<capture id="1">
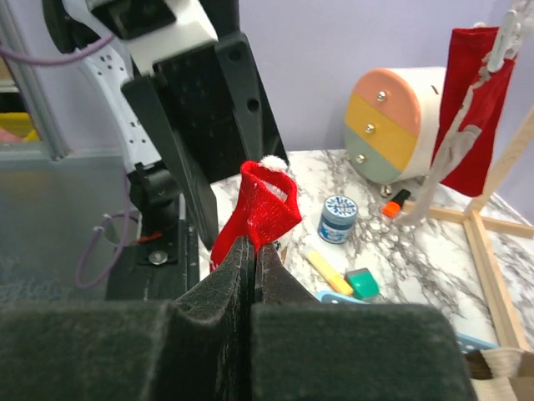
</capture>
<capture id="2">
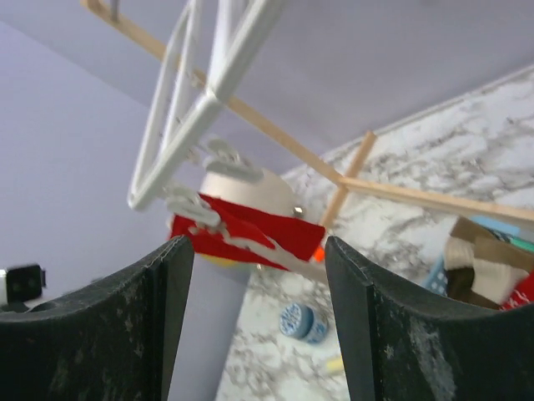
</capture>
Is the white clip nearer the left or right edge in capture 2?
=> left
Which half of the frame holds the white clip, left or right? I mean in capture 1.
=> right
